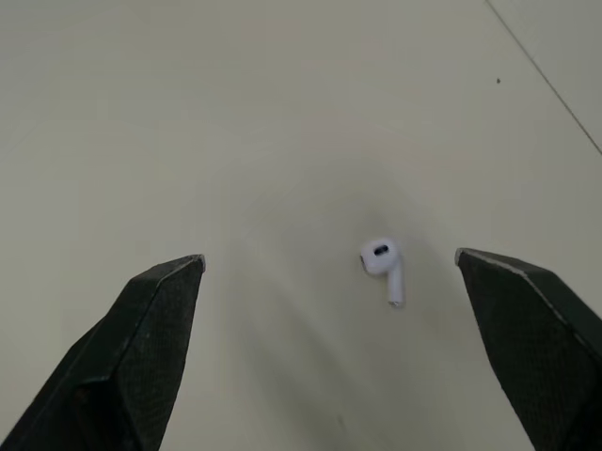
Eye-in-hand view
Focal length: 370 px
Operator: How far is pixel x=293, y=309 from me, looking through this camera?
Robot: Around 6.0in.
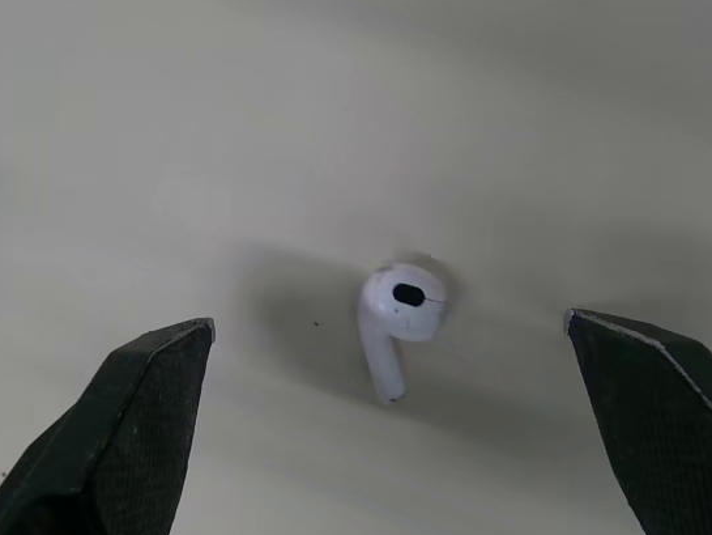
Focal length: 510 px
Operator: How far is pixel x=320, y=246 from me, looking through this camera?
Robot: Around 4.4in.
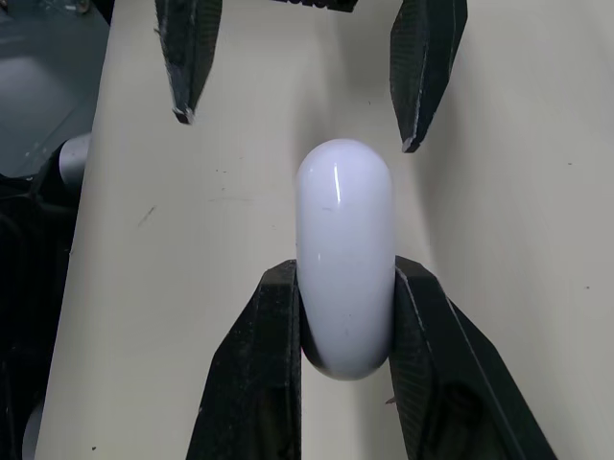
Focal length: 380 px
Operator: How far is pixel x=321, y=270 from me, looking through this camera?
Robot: Around 2.9in.
